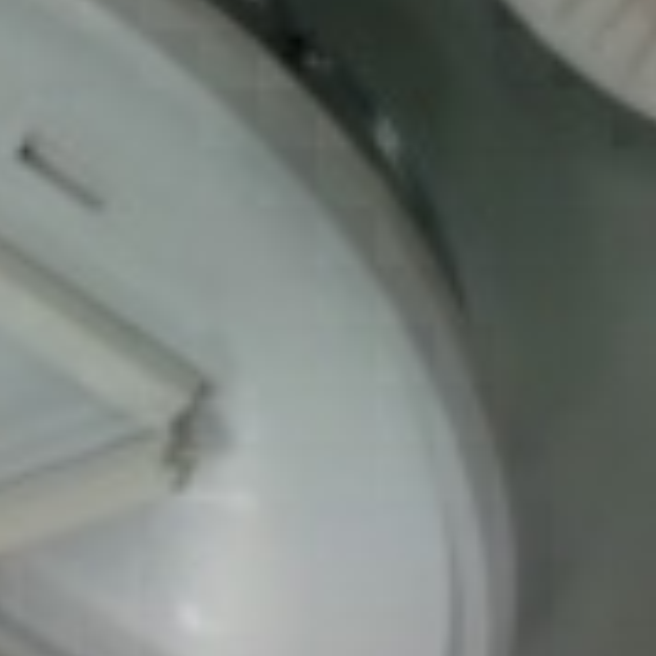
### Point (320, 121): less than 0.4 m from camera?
yes

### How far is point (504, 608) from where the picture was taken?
0.21 m

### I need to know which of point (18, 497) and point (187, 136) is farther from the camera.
point (18, 497)

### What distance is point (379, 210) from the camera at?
0.19 m

